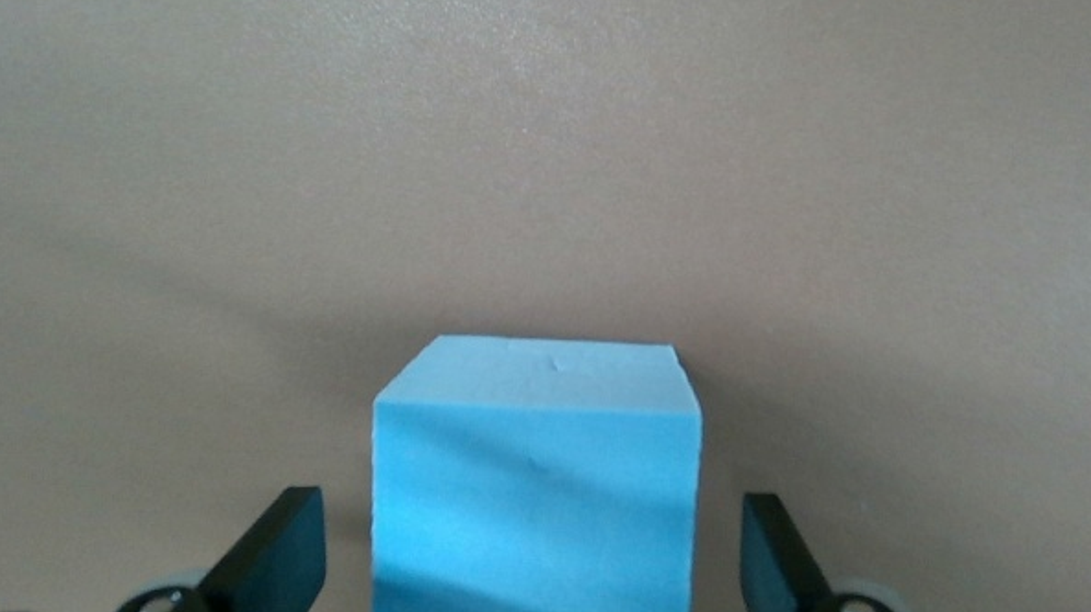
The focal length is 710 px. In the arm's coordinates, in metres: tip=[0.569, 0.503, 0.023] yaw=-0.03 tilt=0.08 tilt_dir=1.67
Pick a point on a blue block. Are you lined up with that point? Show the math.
Blue block: pixel (536, 521)
Where the gripper would land: (539, 506)
Offset right in the image ≈ 0.002 m
Offset up in the image ≈ 0.011 m, ignoring height (the point only appears below the landing spot because of the viewpoint)
Image right, in the arm's axes = (cos(yaw), sin(yaw)) = (cos(-0.03), sin(-0.03)) = (1.000, -0.030)
Image up, in the arm's axes = (-sin(yaw), cos(yaw)) = (0.030, 1.000)
Move = offset right × image right + offset up × image up = 0.002 × (1.000, -0.030) + 0.011 × (0.030, 1.000) = (0.002, 0.011) m
Goal = tip + move = (0.569, 0.503) + (0.002, 0.011) = (0.571, 0.514) m
Length of the move = √(0.002² + 0.011²) = 0.011 m
Lined up (within 0.02 m)? 0.011 < 0.02, so yes
